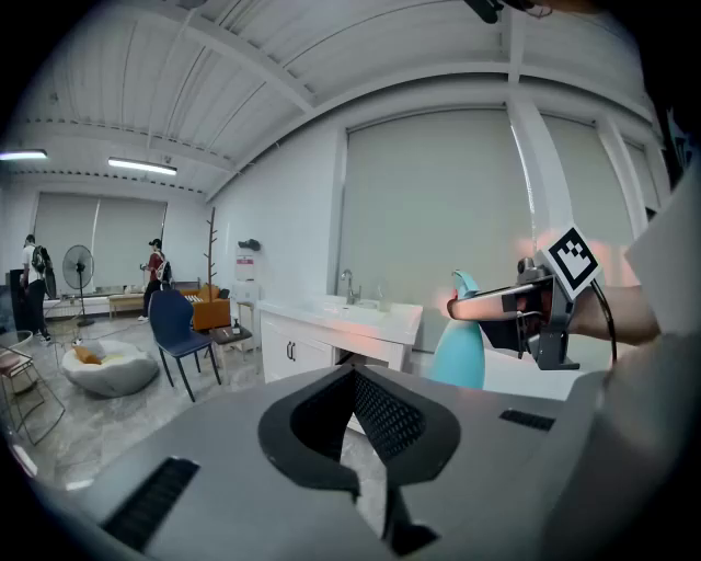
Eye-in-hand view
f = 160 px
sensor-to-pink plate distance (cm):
not found
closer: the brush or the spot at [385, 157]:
no brush in this image
depth at the spray bottle (cm):
17
Euclidean distance the spot at [197, 273] to the spot at [312, 169] (cm):
419
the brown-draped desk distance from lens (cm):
not in frame
the spot at [457, 255] depth value (cm):
105
